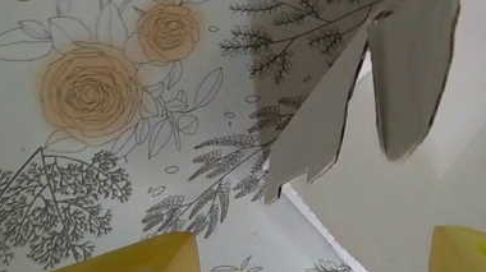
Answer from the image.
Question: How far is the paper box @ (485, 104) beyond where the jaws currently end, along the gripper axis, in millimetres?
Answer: 177

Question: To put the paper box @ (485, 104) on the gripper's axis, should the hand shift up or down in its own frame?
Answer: down

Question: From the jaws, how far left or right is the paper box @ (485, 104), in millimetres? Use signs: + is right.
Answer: 99

